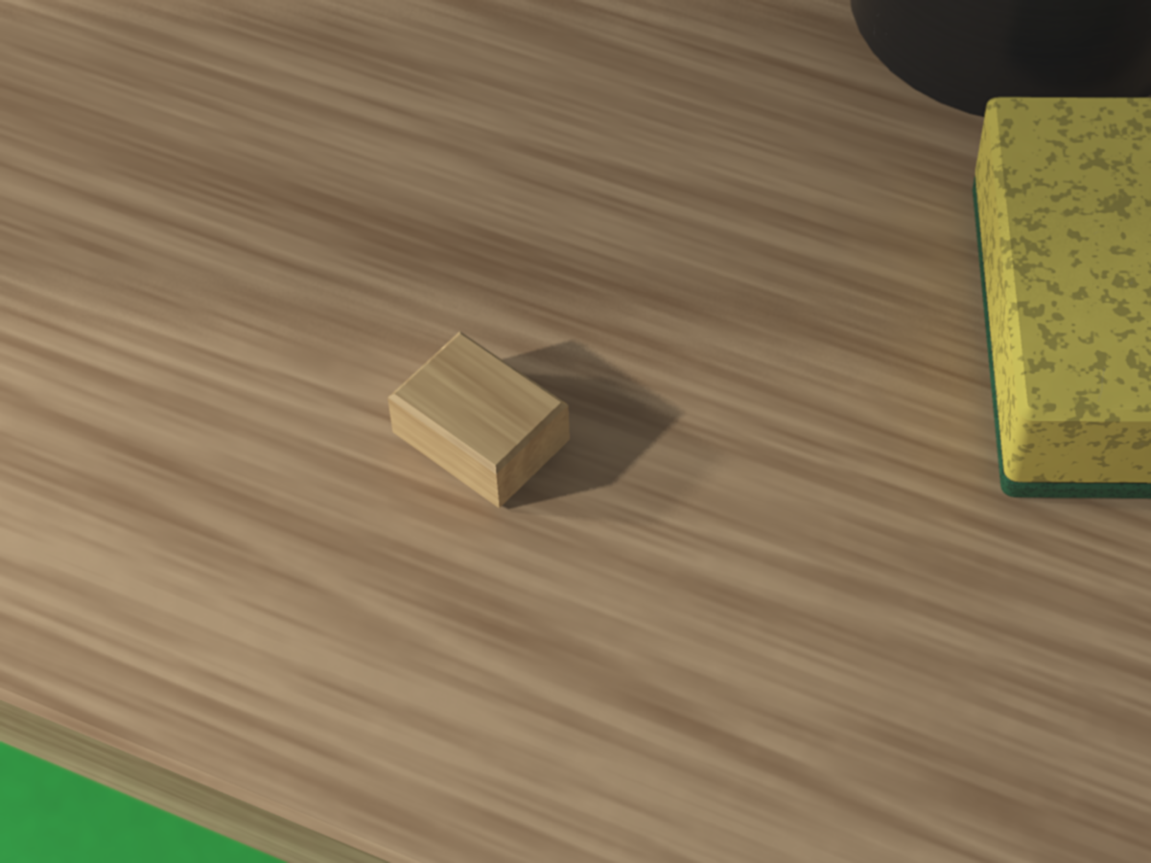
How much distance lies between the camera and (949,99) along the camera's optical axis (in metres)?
0.649

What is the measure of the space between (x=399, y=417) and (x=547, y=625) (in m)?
0.065

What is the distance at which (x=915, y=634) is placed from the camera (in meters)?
0.556

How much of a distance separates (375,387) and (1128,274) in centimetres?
18.8

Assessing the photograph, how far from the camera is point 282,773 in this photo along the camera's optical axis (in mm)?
539

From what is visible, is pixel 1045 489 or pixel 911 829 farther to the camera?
pixel 1045 489

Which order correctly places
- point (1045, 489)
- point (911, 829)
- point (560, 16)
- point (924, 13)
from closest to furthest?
1. point (911, 829)
2. point (1045, 489)
3. point (924, 13)
4. point (560, 16)

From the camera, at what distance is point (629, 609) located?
0.562 metres

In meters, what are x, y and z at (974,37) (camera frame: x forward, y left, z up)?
(0.627, -0.106, 0.104)

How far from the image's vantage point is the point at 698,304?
61.4 centimetres

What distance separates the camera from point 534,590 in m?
0.566

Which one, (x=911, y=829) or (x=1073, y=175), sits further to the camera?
(x=1073, y=175)

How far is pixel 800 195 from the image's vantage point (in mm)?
634

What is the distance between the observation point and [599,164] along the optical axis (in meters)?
0.642

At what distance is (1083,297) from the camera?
56.8 centimetres

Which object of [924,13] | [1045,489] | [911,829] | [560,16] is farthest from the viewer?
[560,16]

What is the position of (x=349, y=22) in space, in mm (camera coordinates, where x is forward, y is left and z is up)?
(675, 64, 117)

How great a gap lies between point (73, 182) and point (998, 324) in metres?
0.251

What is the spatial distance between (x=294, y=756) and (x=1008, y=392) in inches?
7.44

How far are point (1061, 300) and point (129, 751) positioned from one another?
0.800 ft

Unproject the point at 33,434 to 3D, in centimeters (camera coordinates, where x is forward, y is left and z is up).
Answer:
(59.5, 13.6, -0.1)

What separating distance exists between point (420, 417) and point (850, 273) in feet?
0.406
